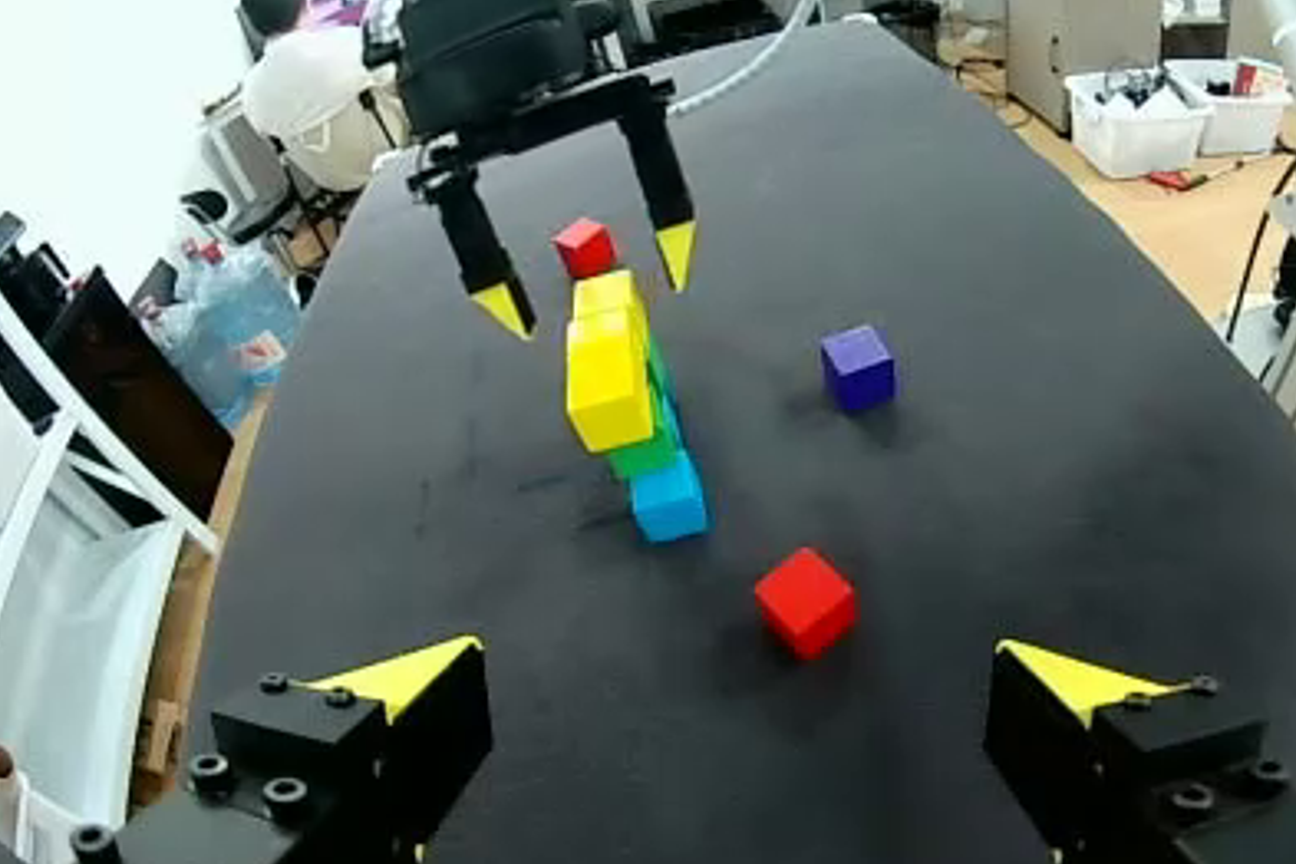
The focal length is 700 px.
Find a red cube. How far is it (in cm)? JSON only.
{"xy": [809, 605], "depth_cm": 27.2}
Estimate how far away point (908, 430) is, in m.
0.36
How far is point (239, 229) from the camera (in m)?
1.93
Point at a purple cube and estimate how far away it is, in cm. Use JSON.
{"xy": [852, 357], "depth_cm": 36.0}
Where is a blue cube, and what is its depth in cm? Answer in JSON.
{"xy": [671, 506], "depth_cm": 32.2}
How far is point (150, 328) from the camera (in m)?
1.51
